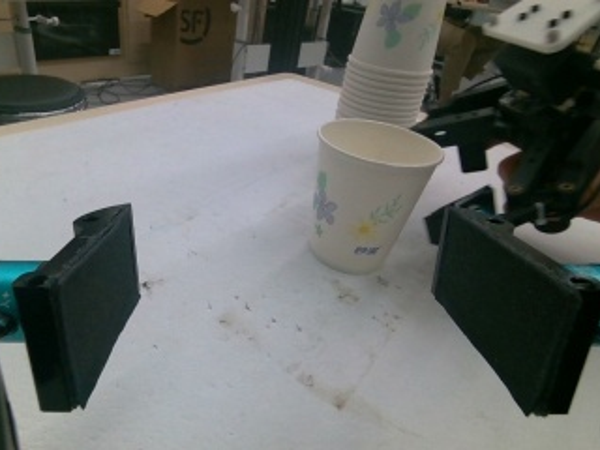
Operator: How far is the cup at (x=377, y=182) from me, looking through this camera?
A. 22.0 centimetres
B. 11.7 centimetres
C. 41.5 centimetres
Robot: A
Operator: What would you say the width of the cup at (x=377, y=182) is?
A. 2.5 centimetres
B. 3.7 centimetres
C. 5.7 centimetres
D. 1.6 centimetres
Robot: C
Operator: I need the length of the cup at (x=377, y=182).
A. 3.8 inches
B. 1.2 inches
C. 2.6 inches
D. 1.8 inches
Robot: A
